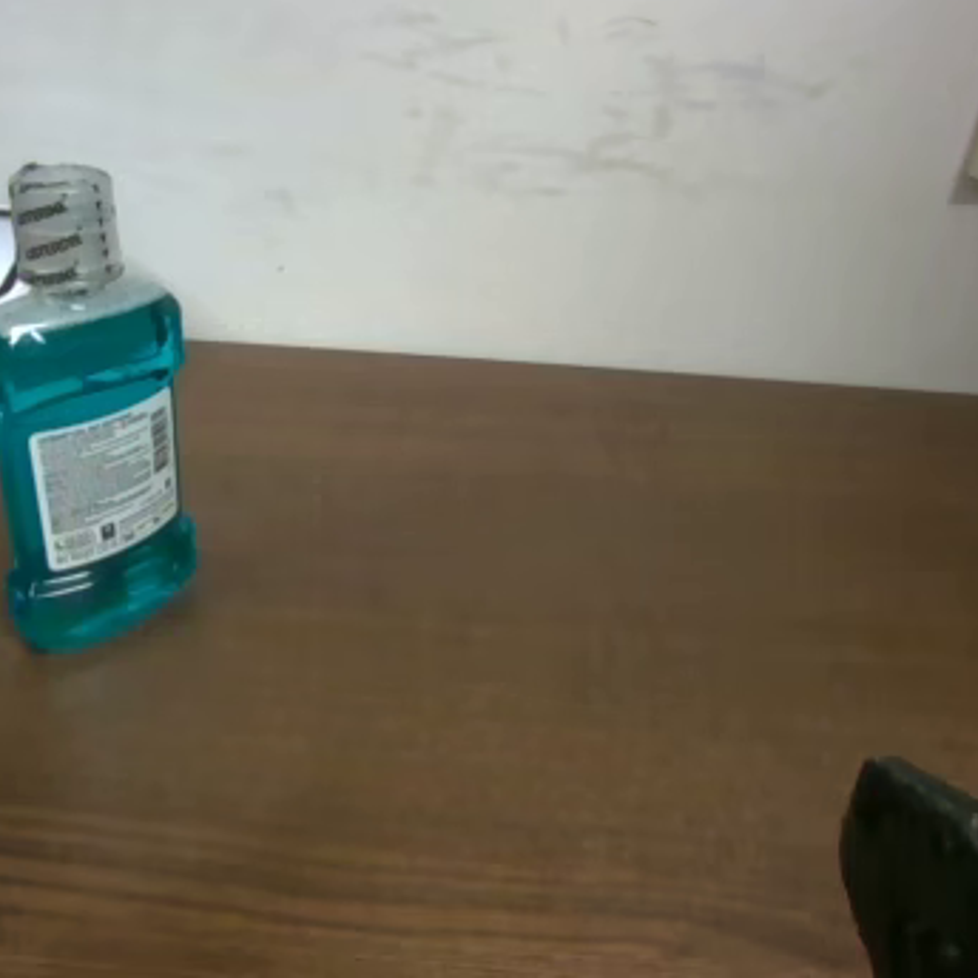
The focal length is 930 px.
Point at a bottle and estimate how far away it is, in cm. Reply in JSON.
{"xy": [75, 351], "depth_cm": 30.5}
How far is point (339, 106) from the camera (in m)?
0.56
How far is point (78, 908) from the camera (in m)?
0.26
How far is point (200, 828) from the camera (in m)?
0.29
